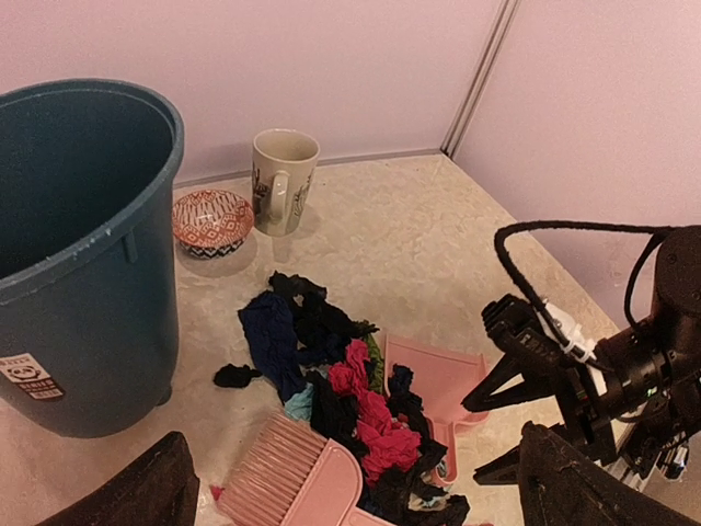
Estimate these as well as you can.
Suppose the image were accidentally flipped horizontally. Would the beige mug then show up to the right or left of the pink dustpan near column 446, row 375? Right
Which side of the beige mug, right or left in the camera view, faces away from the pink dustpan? Left
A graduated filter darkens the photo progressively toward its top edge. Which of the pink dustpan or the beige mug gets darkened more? The beige mug
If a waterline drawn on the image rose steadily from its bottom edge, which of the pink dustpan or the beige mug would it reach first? The pink dustpan
